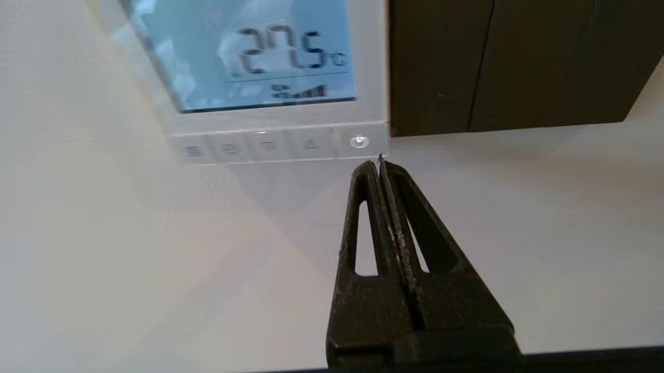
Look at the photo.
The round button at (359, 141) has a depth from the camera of twelve centimetres.
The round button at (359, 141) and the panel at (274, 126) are three centimetres apart.
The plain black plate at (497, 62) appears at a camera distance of ten centimetres.
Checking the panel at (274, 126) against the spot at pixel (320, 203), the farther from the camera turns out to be the spot at pixel (320, 203).
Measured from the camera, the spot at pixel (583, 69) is ten centimetres away.
